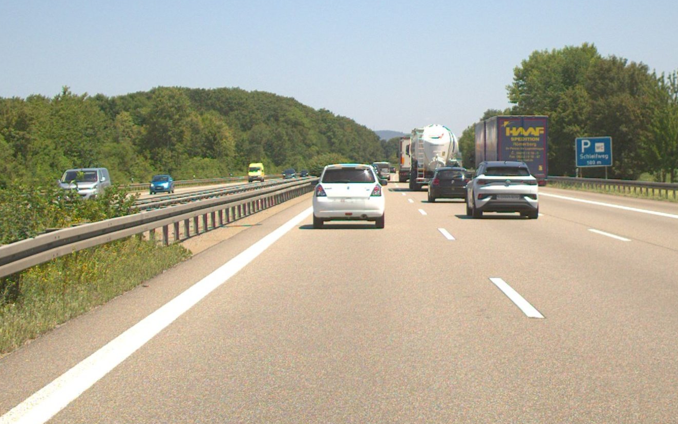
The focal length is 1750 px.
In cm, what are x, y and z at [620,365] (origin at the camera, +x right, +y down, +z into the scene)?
(214, 116, 1328)

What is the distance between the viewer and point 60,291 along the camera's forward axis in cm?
1805

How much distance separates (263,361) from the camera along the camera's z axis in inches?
535

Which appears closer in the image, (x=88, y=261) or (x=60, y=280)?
(x=60, y=280)

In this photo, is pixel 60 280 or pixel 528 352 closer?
pixel 528 352

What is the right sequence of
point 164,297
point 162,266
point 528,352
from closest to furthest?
point 528,352, point 164,297, point 162,266

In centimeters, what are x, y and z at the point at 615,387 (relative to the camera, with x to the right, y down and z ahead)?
(190, 120, 1206)

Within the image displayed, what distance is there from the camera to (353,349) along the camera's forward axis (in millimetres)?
14455

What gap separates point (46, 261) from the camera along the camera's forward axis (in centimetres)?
1800

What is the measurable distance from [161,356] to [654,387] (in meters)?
4.09

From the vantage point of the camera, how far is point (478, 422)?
34.2 feet

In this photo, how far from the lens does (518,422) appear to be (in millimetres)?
10419

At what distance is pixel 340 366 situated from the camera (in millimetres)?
13209

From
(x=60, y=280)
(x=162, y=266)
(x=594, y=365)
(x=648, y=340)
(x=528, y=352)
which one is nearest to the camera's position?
(x=594, y=365)

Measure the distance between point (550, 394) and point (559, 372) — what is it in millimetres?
1175

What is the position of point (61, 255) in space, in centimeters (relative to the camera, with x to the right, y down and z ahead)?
(-296, 45, 1883)

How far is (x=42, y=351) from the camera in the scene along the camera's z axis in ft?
46.6

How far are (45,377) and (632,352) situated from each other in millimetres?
4797

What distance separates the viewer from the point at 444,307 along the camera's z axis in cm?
1860

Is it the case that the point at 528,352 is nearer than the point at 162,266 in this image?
Yes

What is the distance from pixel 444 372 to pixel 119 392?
2.46 m

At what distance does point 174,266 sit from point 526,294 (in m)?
6.27

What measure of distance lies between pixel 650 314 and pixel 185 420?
333 inches
